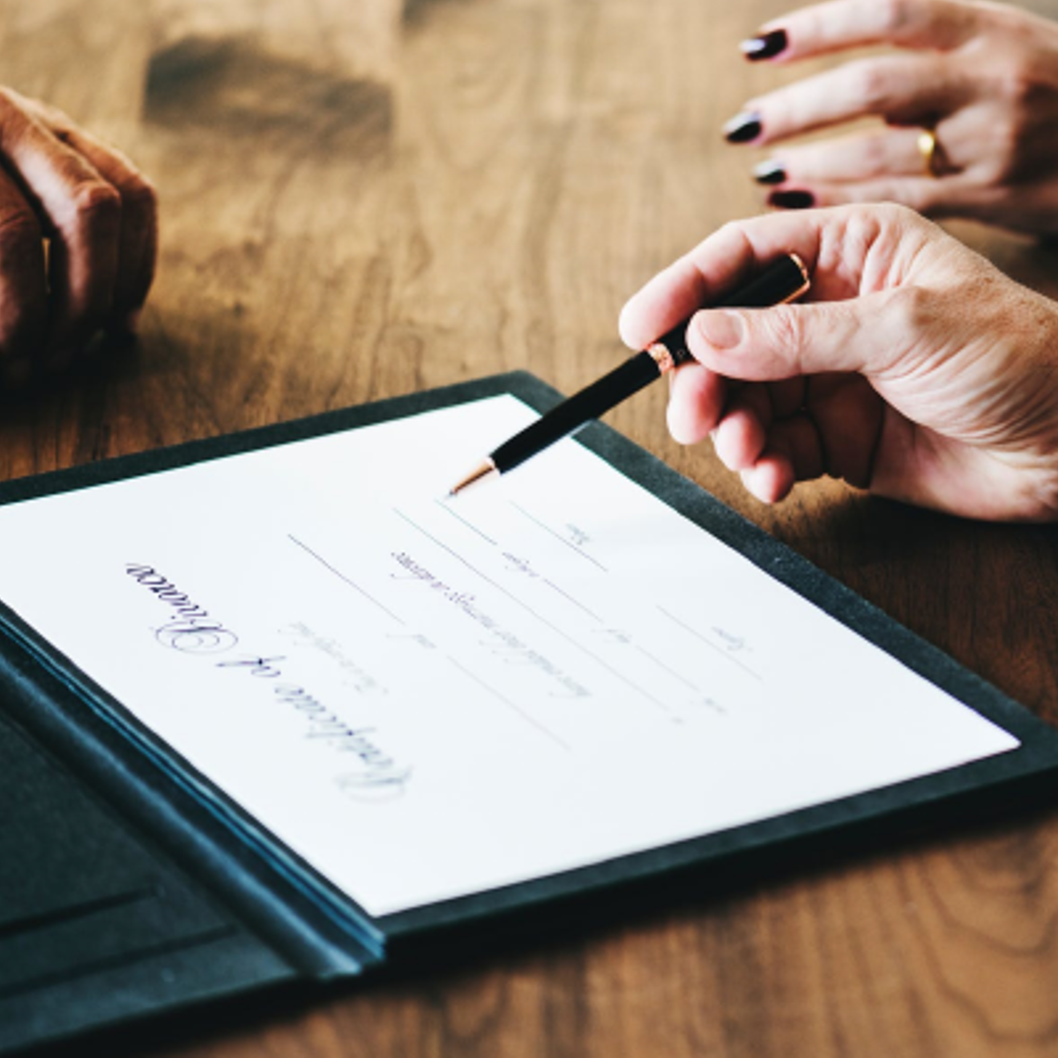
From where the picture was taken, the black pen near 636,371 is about 30.8 inches away.
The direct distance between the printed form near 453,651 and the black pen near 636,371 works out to 5.1 inches.
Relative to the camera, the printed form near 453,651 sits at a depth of 27.2 inches.
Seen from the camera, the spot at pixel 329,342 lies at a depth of 33.9 inches.
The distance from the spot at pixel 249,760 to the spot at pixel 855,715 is 6.2 inches.
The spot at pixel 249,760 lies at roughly 25.6 inches from the camera.
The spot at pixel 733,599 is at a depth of 28.3 inches.
